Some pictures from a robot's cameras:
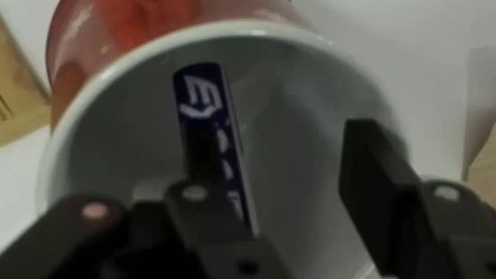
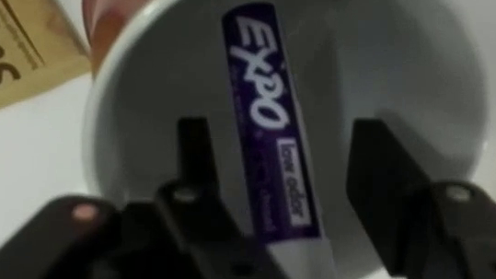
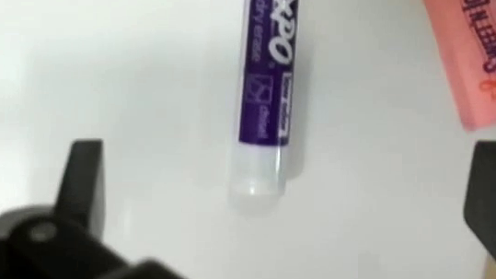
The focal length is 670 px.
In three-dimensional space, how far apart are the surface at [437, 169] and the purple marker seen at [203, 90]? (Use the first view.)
Somewhere around 139 millimetres.
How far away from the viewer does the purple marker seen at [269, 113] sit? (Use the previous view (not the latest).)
About 172 millimetres.
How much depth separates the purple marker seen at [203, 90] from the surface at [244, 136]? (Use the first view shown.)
by 55 millimetres
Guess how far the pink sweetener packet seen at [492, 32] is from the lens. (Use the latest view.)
About 231 millimetres.
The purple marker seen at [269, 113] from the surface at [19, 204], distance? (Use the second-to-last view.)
~126 millimetres
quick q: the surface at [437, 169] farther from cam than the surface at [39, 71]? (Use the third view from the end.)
Yes
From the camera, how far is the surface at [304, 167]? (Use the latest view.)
Roughly 244 millimetres.
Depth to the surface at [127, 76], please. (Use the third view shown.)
It's about 232 millimetres away.
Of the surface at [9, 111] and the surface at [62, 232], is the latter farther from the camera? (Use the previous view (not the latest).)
No
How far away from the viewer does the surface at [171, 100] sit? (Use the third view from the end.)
The depth is 236 millimetres.
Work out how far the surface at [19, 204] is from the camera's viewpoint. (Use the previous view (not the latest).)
The depth is 252 millimetres.
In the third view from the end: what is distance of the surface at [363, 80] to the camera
Roughly 158 millimetres from the viewpoint.
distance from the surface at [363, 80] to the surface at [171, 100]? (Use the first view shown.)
It's about 94 millimetres.
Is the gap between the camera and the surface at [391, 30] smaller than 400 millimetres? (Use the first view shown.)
Yes
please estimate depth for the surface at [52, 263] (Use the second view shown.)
Roughly 103 millimetres from the viewpoint.
